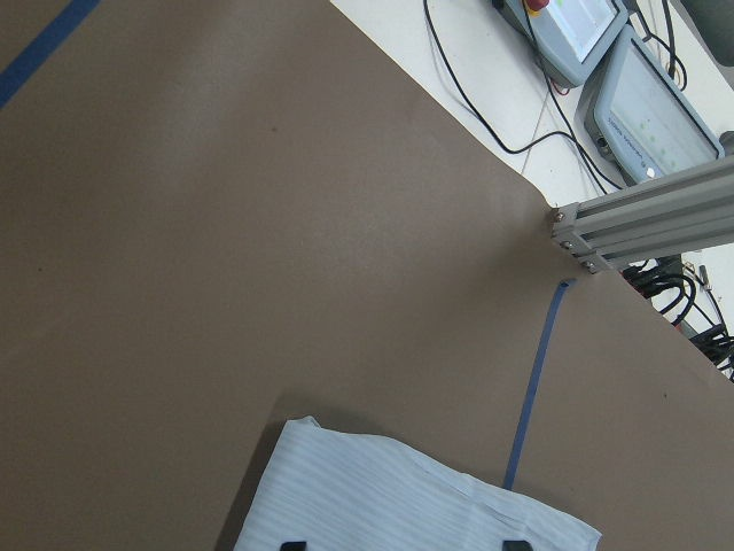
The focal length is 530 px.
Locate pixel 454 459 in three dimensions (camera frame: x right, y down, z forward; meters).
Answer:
(0.061, 0.127, 0.375)

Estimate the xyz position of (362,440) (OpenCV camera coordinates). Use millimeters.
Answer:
(-3, 101, 335)

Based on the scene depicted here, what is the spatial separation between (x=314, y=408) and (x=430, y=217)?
16.7 centimetres

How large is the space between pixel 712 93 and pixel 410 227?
93.6cm

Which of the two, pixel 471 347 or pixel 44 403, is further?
pixel 471 347

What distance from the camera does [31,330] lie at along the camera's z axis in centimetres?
24.9

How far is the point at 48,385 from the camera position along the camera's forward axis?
24.9 cm

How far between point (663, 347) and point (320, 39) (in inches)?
17.82

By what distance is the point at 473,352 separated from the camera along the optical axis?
0.402 m

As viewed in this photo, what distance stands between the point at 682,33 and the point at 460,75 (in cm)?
64.8

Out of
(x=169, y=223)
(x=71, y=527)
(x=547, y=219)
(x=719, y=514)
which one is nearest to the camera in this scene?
(x=71, y=527)

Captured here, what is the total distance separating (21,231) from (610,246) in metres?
0.422

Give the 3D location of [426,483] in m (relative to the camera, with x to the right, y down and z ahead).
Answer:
(0.039, 0.137, 0.357)

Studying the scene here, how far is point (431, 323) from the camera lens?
38.4cm

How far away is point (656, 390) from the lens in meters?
0.531

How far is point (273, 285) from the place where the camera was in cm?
32.1

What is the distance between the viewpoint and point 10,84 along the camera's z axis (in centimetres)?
26.2

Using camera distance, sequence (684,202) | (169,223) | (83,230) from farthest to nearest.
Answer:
(684,202) > (169,223) > (83,230)

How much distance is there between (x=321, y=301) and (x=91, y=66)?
18.3 centimetres

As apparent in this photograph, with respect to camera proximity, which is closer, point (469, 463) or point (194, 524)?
point (194, 524)

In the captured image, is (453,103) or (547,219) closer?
(547,219)

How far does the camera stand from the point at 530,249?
458 mm

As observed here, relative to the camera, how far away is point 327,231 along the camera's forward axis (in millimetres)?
349
